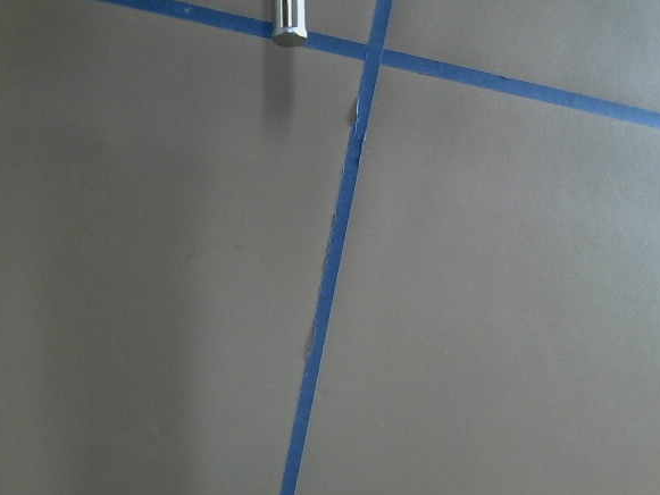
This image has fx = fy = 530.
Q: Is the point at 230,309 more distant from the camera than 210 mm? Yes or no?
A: Yes
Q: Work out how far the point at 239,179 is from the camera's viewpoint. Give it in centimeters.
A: 33.9 cm
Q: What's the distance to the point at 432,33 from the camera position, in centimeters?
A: 34.1 cm
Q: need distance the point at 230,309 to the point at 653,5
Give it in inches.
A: 14.0 in
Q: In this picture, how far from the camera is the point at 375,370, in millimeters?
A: 363 mm
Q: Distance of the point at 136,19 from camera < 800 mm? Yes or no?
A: Yes
